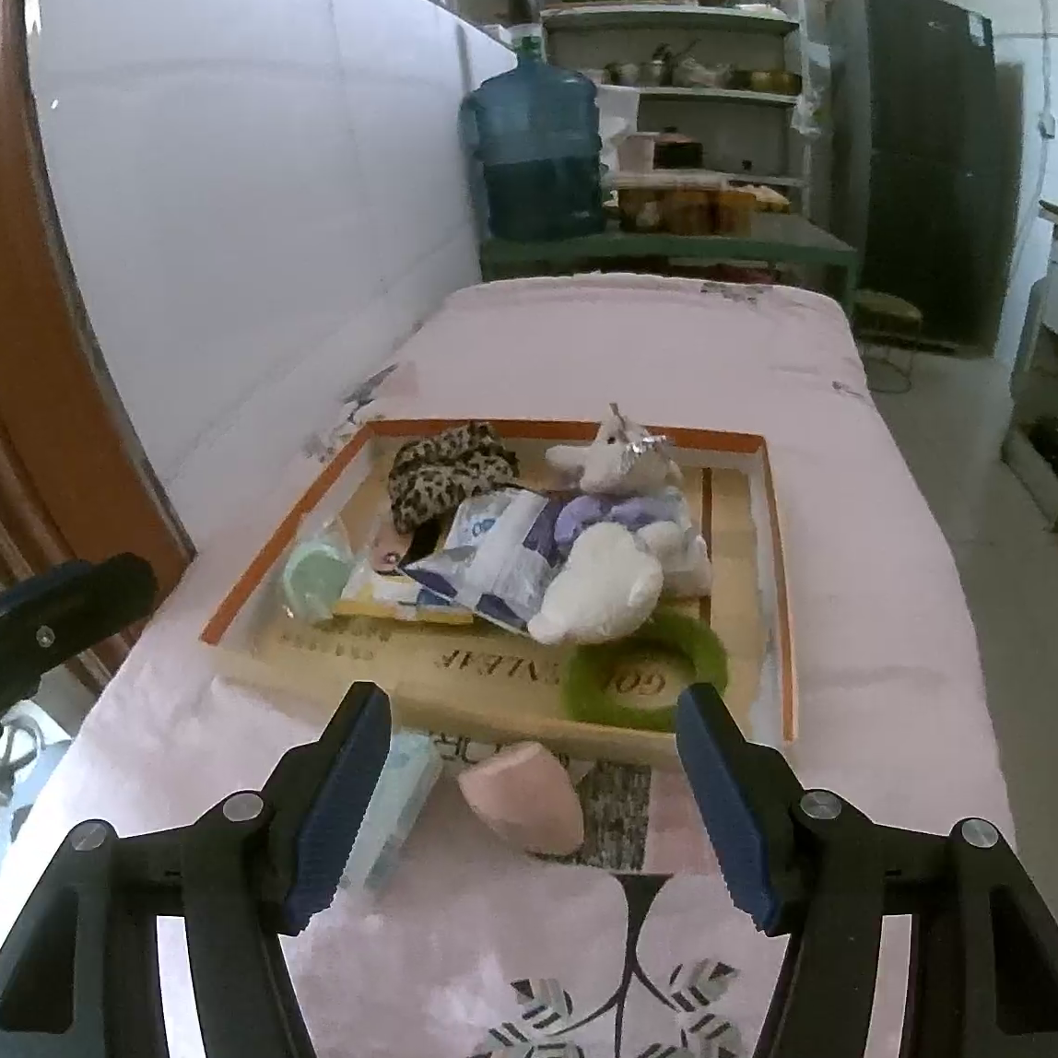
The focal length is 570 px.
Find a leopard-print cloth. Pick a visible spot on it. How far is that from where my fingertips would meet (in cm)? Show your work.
Where the fingertips would meet: pixel (543, 700), depth ≈ 12.9 cm
Leopard-print cloth: pixel (457, 464), depth ≈ 34.2 cm
Forward = object depth - fingertip depth = 34.2 - 12.9 = 21.3 cm
Right of the fingertips ≈ -5.0 cm
Down from the fingertips ≈ -8.4 cm
Distance = √(forward² + right² + down²) = √(21.3² + (-5.0)² + (-8.4)²) = 23.4 cm
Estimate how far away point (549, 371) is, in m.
0.54
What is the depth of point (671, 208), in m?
1.02
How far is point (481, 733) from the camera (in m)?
0.24
